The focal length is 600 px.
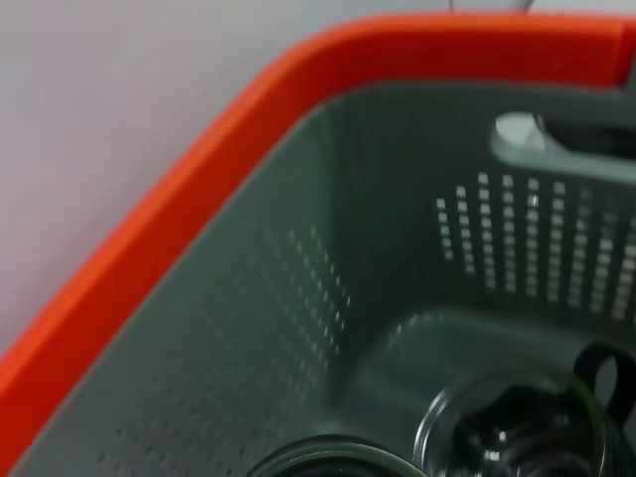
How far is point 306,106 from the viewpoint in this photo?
23.4 centimetres

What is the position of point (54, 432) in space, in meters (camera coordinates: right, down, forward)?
(-0.081, 0.060, 0.192)

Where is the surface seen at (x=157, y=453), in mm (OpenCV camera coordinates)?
(-59, 81, 235)

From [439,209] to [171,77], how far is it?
0.13 metres

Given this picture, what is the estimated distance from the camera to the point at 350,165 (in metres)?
0.26

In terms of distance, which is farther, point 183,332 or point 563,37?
point 183,332

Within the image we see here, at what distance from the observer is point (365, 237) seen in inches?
11.64

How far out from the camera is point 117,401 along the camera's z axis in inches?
8.25

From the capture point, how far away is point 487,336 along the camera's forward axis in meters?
0.33

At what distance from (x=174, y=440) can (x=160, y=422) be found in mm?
14

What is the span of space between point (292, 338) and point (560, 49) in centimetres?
16.5

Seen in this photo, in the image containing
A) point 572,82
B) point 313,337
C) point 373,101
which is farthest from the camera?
point 313,337

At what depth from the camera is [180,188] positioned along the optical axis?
0.20 meters

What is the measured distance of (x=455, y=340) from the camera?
0.34 metres

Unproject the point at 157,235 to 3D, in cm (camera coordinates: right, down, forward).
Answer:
(-5.1, -0.3, 20.0)

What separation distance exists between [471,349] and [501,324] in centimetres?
2.1

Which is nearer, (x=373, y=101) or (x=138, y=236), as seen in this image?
(x=138, y=236)

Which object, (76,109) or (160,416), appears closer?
(76,109)

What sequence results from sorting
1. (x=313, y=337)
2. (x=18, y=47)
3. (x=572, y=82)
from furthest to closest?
(x=313, y=337), (x=572, y=82), (x=18, y=47)

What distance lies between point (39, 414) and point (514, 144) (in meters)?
0.20

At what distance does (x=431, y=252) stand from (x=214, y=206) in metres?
0.13

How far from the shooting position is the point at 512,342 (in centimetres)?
32.8

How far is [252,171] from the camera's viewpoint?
0.23m
